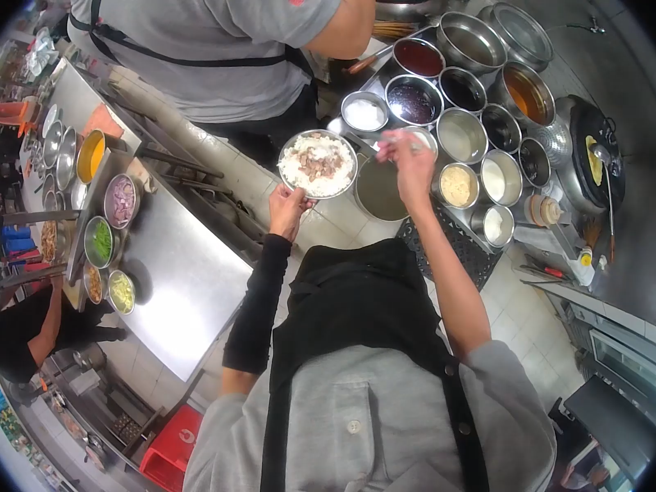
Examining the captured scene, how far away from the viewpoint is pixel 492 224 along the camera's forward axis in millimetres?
636

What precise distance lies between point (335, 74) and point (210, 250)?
96.4 cm

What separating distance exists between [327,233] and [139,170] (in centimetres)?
110.2

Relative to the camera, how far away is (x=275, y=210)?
0.487 meters

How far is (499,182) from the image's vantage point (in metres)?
0.608

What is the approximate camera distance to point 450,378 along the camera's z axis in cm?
22.2

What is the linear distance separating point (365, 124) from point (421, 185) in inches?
11.97

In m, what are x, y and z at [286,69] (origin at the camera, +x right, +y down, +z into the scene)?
(-0.104, -0.450, 0.519)

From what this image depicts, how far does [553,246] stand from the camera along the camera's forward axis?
0.744 metres

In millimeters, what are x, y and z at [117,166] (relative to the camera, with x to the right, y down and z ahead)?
(-716, -279, 603)

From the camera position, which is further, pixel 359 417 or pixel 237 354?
pixel 237 354

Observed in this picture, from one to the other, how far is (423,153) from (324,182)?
22.0 cm

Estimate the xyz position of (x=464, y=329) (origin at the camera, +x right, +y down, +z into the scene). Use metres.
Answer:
(0.233, 0.140, 0.366)

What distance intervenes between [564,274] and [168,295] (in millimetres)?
1694

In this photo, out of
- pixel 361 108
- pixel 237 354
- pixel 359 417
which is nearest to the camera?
pixel 359 417

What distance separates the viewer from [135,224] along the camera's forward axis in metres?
0.662

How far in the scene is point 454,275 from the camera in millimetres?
382

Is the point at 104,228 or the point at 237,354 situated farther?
the point at 104,228

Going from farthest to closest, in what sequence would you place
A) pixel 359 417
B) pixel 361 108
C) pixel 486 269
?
pixel 486 269
pixel 361 108
pixel 359 417

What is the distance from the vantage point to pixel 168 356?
28.36 inches

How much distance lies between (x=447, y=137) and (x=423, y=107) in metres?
0.111

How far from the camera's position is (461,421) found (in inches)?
6.56
